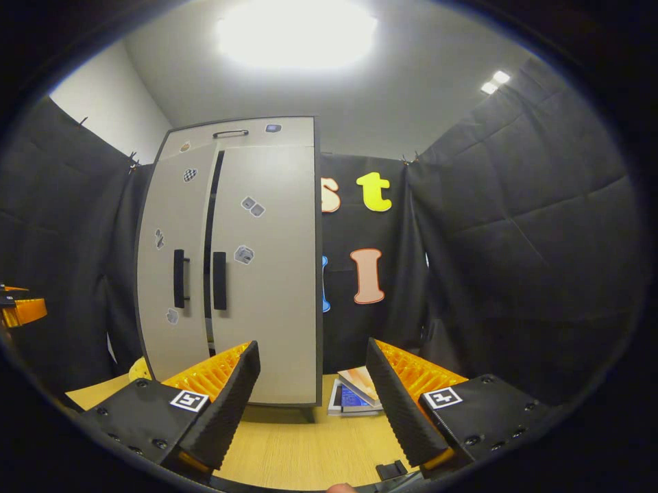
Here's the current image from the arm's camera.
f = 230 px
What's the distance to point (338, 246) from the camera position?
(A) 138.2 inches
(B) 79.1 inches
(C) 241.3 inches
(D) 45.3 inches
(D)
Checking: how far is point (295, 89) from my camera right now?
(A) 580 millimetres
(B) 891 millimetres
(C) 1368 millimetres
(C)
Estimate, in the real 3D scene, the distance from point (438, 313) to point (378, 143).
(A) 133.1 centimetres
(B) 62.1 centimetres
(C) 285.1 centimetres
(A)
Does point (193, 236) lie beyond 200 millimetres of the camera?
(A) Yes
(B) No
(A)
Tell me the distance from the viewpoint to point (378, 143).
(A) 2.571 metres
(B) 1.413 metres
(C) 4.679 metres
(B)
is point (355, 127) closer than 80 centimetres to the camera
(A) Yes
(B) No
(B)
